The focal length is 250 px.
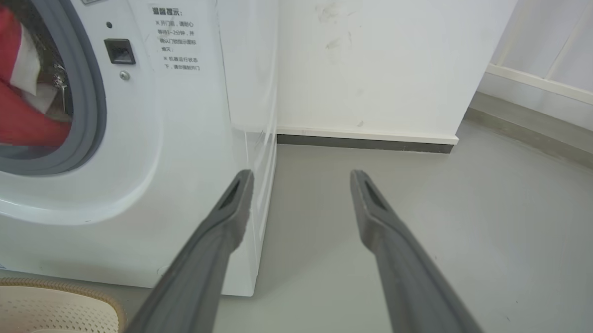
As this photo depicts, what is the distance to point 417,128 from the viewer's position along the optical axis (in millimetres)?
904

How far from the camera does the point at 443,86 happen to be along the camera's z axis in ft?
2.623

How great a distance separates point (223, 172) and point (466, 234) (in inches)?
27.12

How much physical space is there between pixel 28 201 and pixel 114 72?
30.7cm

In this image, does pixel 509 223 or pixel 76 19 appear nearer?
pixel 76 19

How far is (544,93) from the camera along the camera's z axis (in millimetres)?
1097

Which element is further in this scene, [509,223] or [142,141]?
[509,223]

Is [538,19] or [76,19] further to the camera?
[538,19]

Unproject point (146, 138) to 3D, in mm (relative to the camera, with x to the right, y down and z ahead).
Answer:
(-172, -32, 278)

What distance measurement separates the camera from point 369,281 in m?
0.553

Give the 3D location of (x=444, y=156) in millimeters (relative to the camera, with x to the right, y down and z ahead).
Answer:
(579, -38, 941)

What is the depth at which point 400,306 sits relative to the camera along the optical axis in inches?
2.50

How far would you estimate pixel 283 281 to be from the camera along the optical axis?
1.810ft

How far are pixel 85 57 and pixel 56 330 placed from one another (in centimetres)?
51.9

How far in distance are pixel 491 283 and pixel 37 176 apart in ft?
2.900

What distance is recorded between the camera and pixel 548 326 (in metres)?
0.470

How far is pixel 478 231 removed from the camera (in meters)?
0.664

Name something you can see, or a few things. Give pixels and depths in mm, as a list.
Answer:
- dark skirting (363,143): 957 mm
- cream basket (55,305): 392 mm
